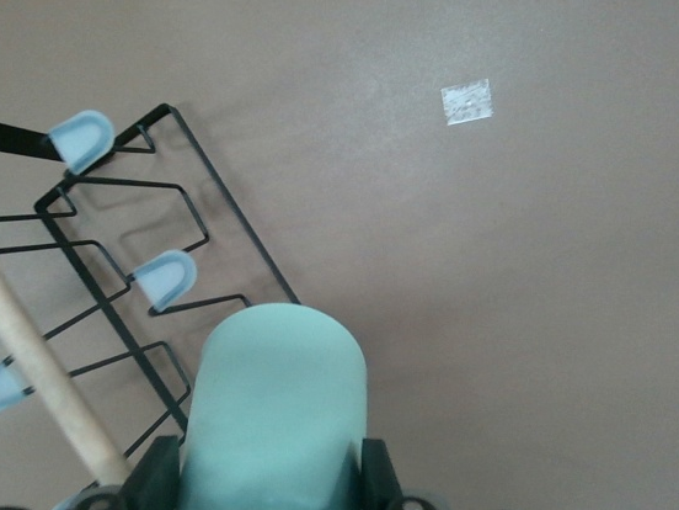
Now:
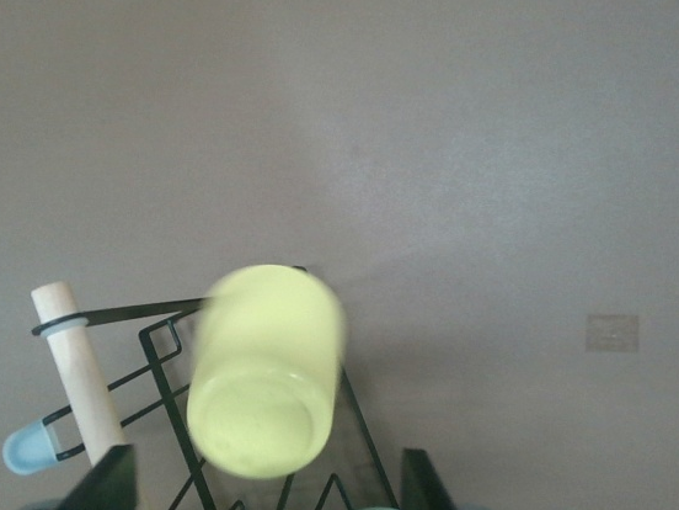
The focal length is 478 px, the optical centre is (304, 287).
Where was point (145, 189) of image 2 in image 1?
[7, 62]
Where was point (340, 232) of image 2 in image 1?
[199, 63]
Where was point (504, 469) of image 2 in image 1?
[392, 256]
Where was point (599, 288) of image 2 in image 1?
[446, 63]
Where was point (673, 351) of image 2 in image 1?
[520, 109]
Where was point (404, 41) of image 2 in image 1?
out of view
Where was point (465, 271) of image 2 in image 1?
[322, 74]
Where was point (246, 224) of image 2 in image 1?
[111, 76]
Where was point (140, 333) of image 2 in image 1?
[38, 207]
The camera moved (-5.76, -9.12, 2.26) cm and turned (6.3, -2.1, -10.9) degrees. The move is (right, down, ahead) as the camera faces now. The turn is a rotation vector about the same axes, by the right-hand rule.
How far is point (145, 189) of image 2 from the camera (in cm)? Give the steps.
Match in image 1: (7, 62)
Lens distortion: small
Corrected for the turn = (7, 62) rotated by (-6.3, 2.1, 10.9) degrees = (84, 81)
Shift in y = 81 - 189 = -108 px
Pixels from centre = 81 - 287 = -206 px
Depth = (focal length * move down - pixels from centre * move ahead) / shift = (478 * (-9.12) - (-206) * 2.26) / (-108) = (-4359.36 - (-465.56)) / (-108) = -3893.8 / (-108) = 36.1 cm
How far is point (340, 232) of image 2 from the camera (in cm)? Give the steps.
Match in image 1: (199, 63)
Lens distortion: small
Corrected for the turn = (199, 63) rotated by (-6.3, 2.1, 10.9) degrees = (258, 112)
Shift in y = 112 - 232 = -120 px
Pixels from centre = 112 - 287 = -175 px
Depth = (focal length * move down - pixels from centre * move ahead) / shift = (478 * (-9.12) - (-175) * 2.26) / (-120) = (-4359.36 - (-395.5)) / (-120) = -3963.86 / (-120) = 33.0 cm
